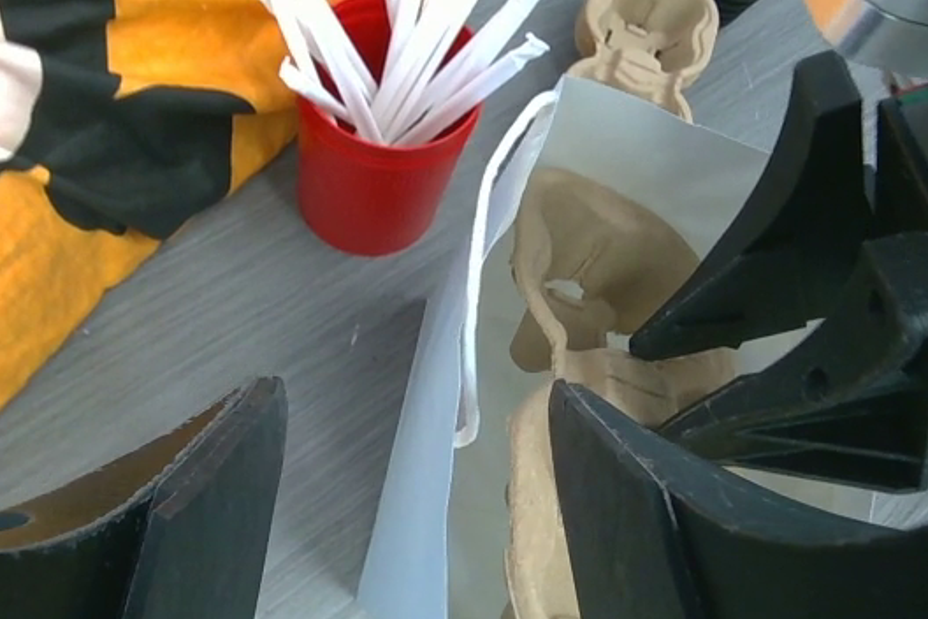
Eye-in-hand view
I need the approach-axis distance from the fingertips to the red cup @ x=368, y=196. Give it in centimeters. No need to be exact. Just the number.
24
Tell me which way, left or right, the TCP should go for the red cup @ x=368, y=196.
left
